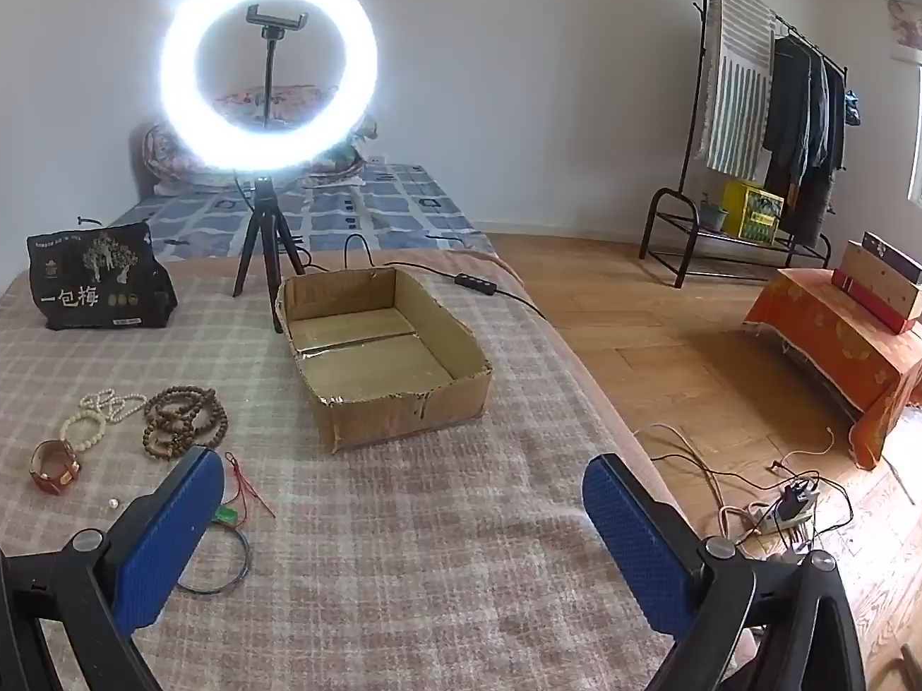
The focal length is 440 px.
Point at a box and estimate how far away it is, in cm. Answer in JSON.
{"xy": [386, 363], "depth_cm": 49.8}
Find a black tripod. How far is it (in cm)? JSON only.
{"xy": [268, 220], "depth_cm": 54.9}
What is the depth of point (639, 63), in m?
1.582
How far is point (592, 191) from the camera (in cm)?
192.7
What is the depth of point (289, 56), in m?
1.453
